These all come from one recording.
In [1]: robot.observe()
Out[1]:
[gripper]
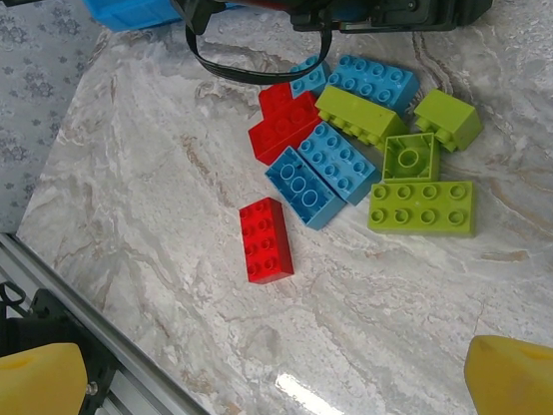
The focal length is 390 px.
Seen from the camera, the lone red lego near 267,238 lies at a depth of 303 millimetres.
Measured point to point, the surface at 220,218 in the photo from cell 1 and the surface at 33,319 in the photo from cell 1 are 245 millimetres apart.
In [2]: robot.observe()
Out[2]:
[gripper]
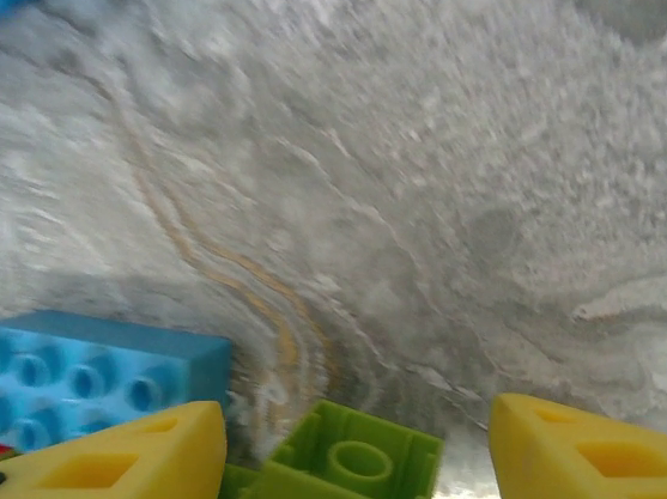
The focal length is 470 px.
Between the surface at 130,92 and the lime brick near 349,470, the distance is 111 millimetres.
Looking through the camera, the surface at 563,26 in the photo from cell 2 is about 94 millimetres away.
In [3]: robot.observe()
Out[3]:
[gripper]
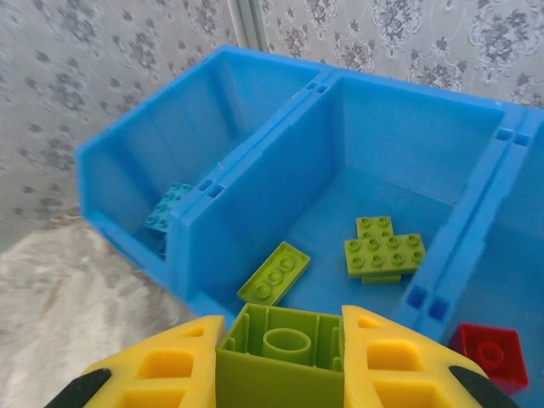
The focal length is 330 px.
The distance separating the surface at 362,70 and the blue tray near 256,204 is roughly 303 millimetres.
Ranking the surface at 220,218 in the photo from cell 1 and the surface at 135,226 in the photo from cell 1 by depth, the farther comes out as the surface at 135,226 in the photo from cell 1.
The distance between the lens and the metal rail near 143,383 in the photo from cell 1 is 371 millimetres.
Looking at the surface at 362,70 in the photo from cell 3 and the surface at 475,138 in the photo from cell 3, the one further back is the surface at 362,70 in the photo from cell 3.
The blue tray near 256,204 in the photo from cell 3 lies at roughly 267 millimetres from the camera.
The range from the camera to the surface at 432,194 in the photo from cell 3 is 321 millimetres.
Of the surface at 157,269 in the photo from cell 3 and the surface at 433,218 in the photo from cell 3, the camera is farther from the surface at 433,218 in the photo from cell 3.
